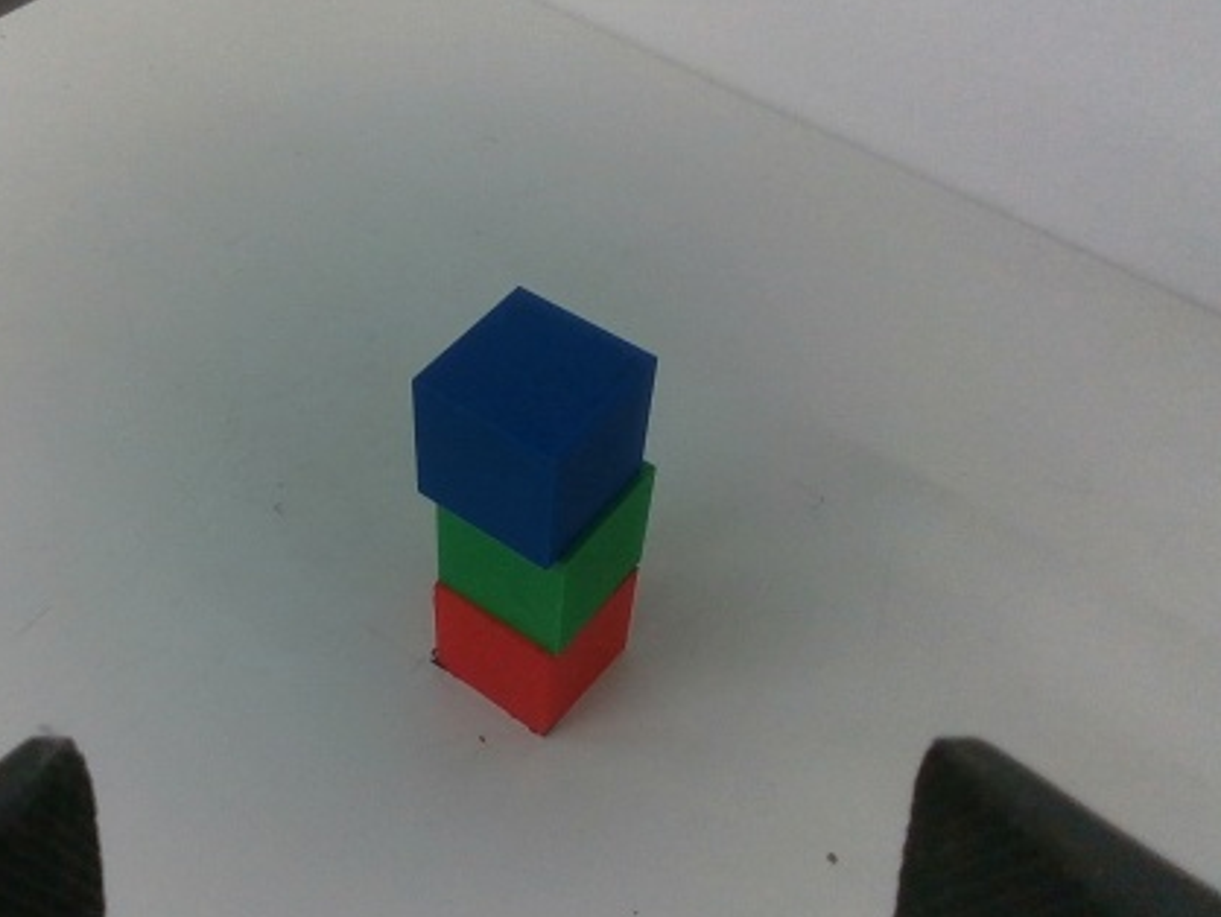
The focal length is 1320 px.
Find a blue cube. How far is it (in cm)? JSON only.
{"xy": [536, 386], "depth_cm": 36.1}
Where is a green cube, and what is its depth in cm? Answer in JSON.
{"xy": [541, 597], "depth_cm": 40.3}
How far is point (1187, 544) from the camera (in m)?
0.51
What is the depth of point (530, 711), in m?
0.46
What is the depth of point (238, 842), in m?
0.44
